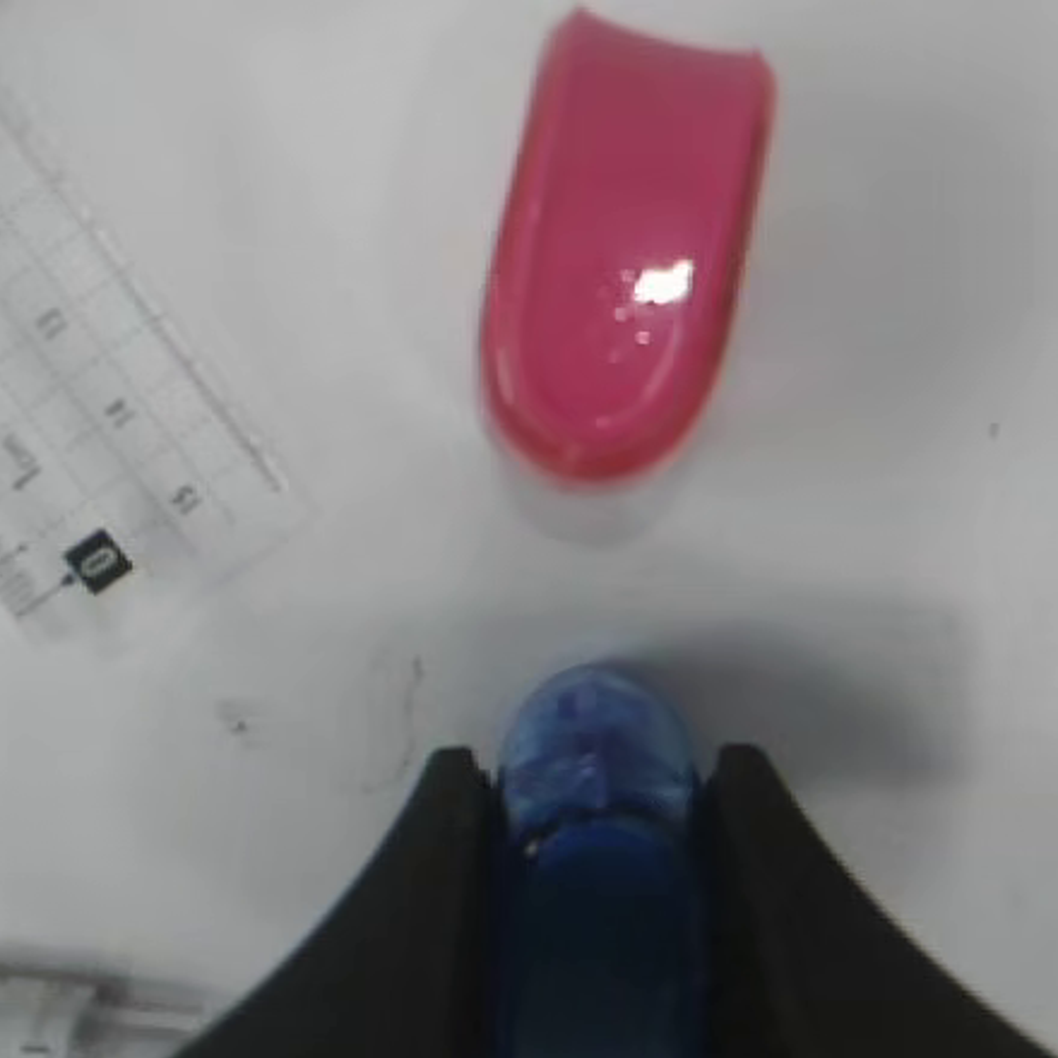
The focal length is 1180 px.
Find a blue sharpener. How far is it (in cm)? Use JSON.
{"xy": [597, 924], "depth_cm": 9.9}
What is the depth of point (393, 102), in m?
0.119
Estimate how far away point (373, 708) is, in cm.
13.0
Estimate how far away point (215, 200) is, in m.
0.120
